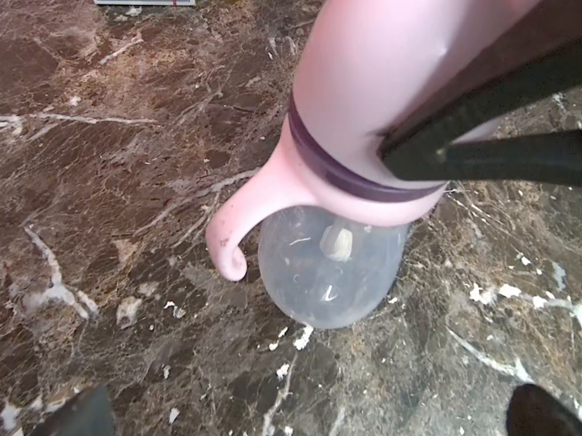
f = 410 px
gripper to the bottle seen at (x=420, y=7): go left or go right?
1) right
2) left
Answer: 1
In the wrist camera, up or down from the end effector centerline, how far is the bottle seen at (x=420, y=7)?
1) down 3.0in
2) up 3.0in
Answer: 2
how far do the fingers have to go forward to get to the bottle seen at (x=420, y=7)
1) 1.9in
2) 3.6in
Answer: 1
